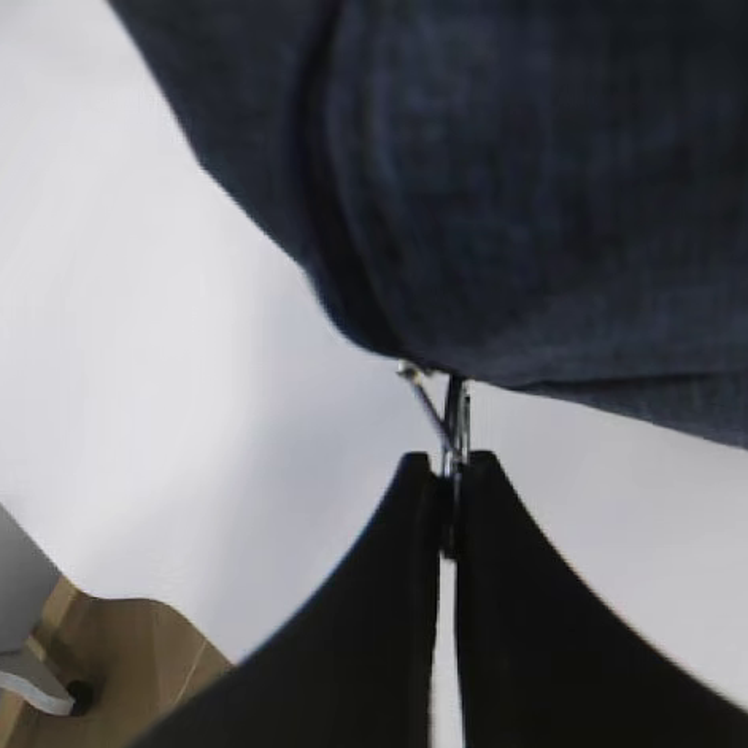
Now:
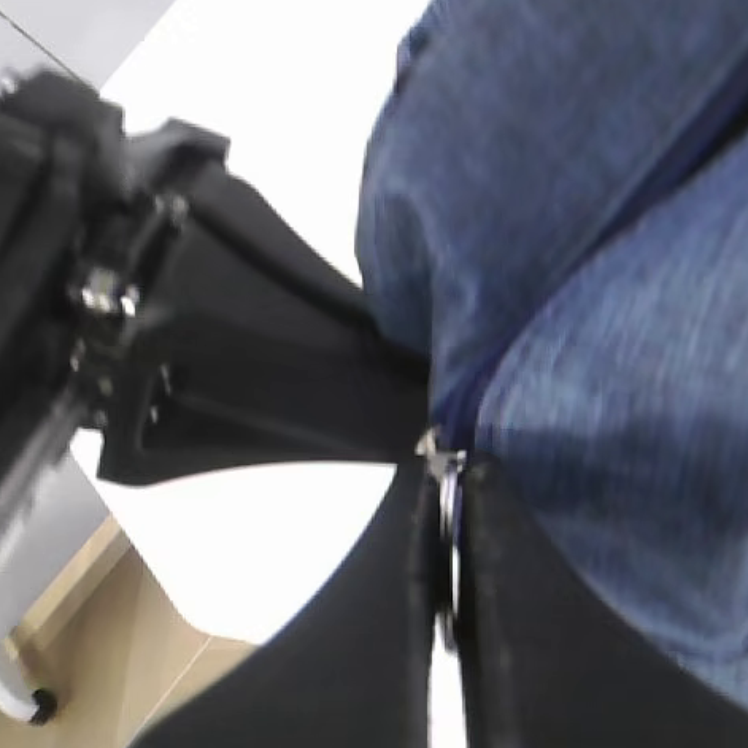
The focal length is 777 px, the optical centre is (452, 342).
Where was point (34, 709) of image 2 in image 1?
[71, 701]
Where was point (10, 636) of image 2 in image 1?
[33, 635]
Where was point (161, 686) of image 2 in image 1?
[190, 649]
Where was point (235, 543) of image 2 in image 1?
[88, 496]
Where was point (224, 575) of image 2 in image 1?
[83, 535]
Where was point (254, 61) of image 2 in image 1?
out of view
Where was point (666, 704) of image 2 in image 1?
on the gripper
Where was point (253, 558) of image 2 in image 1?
[109, 507]
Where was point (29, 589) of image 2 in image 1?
[37, 591]
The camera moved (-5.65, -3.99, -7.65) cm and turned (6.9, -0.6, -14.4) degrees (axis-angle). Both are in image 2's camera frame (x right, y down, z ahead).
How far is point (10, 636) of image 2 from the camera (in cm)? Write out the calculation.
Match in image 1: (33, 635)
Lens distortion: small
With the camera's turn undone = (33, 635) rotated by (-6.9, 0.6, 14.4) degrees = (-49, 624)
Shift in x = -49 - 10 = -59 px
Pixels from centre = -49 - 452 = -501 px
Depth = (focal length × move right - pixels from centre × move ahead) / shift = (777 × (-5.65) - (-501) × (-7.65)) / (-59) = (-4390.05 - 3832.65) / (-59) = -8222.7 / (-59) = 139.4 cm
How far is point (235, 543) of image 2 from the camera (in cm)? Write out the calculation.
Match in image 1: (88, 496)
Lens distortion: small
With the camera's turn undone = (88, 496) rotated by (-6.9, 0.6, 14.4) degrees = (50, 496)
Shift in x = 50 - 235 = -185 px
Pixels from centre = 50 - 452 = -402 px
Depth = (focal length × move right - pixels from centre × move ahead) / shift = (777 × (-5.65) - (-402) × (-7.65)) / (-185) = (-4390.05 - 3075.3) / (-185) = -7465.35 / (-185) = 40.4 cm
